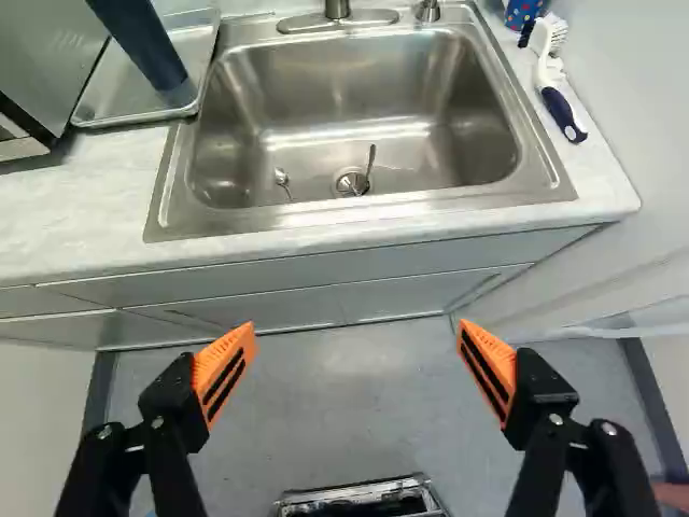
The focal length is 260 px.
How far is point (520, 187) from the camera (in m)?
0.383
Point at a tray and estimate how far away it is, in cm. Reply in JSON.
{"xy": [118, 89], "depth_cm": 46.1}
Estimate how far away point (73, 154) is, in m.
0.445
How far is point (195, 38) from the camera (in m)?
0.523
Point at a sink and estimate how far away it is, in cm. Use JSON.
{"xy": [367, 81], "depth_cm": 56.3}
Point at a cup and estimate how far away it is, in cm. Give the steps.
Location: (139, 46)
Edge pixels: (130, 57), (165, 30)
Span in pixels = sqrt((165 - 130)**2 + (57 - 30)**2) = 44 px
True span ~ 6.7 cm
Distance from the camera = focal length * true span / span in pixels = 260 * 6.7 / 44 = 39.6 cm
